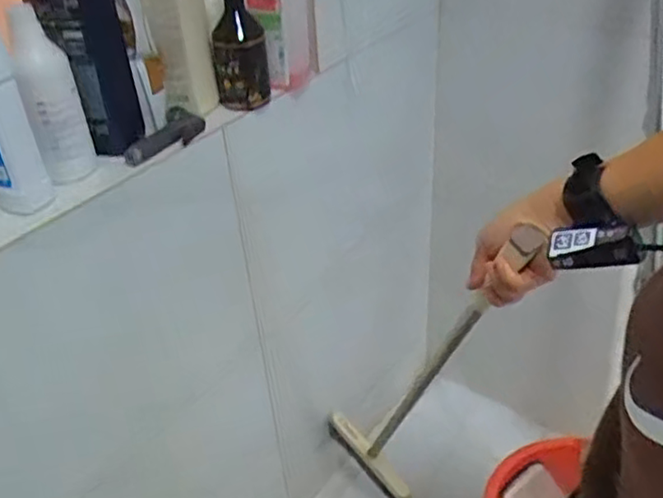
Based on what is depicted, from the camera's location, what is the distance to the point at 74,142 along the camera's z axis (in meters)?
0.739

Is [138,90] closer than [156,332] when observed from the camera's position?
Yes

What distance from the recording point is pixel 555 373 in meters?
1.653

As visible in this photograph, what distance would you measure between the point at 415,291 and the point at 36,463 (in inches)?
33.83

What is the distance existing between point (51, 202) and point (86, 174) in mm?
56

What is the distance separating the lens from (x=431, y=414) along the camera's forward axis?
154.6 cm

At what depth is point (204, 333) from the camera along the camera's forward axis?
1.118 metres

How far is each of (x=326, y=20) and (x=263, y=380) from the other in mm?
686

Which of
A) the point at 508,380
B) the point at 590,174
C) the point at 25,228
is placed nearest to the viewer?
the point at 590,174

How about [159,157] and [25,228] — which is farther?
[159,157]

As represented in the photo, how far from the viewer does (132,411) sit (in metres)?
1.100

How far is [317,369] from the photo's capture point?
1.367 metres

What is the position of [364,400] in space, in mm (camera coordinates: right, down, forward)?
(75, 343, 1478)

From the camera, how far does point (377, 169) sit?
129.7 cm

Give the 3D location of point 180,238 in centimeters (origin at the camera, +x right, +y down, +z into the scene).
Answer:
(-21.9, -1.6, 93.5)

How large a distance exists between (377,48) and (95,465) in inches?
34.14

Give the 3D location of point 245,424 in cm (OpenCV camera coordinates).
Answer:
(-17.0, 34.7, 128.1)

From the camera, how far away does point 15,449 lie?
0.981m

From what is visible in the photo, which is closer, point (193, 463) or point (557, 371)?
point (193, 463)

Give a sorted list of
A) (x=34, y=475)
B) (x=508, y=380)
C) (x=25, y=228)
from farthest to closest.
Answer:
1. (x=508, y=380)
2. (x=34, y=475)
3. (x=25, y=228)

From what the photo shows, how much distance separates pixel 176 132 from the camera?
829 millimetres

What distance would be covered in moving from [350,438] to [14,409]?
663 mm

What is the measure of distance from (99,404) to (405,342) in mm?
726
